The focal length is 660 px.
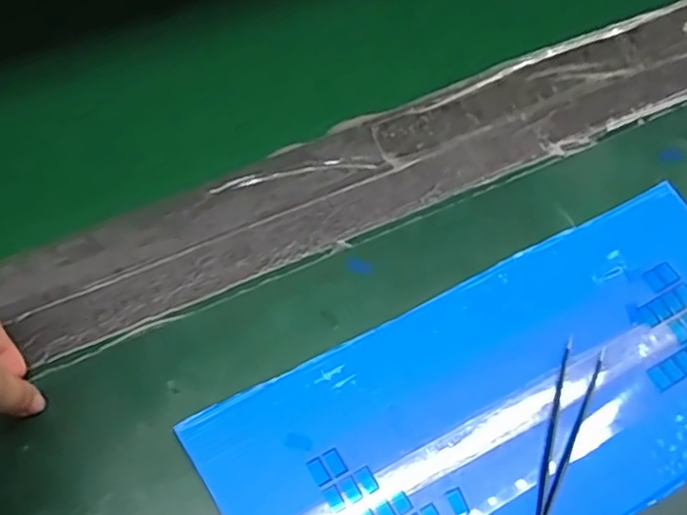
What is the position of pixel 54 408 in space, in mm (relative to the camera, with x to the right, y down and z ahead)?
(-152, 80, 345)

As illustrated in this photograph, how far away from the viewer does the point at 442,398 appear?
1.132 ft

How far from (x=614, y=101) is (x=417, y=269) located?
19.7cm

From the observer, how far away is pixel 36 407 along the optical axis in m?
0.337

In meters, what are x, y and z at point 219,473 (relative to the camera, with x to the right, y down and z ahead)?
(-0.062, 0.108, 0.321)

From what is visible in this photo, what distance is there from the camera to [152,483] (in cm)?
32.6

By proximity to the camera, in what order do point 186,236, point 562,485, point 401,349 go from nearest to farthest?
point 562,485 → point 401,349 → point 186,236

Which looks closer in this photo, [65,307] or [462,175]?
[65,307]

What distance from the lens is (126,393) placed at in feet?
1.141

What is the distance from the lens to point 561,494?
32.1cm

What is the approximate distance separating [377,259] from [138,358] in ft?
0.484

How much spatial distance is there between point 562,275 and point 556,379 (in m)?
0.066

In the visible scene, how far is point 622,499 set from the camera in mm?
321

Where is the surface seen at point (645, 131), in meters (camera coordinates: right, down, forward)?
(0.206, -0.084, 0.458)

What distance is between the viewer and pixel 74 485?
326 millimetres

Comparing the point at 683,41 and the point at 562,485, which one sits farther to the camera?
the point at 683,41

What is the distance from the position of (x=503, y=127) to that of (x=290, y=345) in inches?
8.19

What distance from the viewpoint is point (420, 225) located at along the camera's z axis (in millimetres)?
410

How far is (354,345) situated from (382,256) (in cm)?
6.4

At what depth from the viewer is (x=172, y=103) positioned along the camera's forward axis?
89.5cm

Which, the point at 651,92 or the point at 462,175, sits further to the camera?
the point at 651,92

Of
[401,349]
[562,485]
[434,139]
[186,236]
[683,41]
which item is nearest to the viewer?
[562,485]

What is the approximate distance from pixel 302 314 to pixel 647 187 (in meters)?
0.241
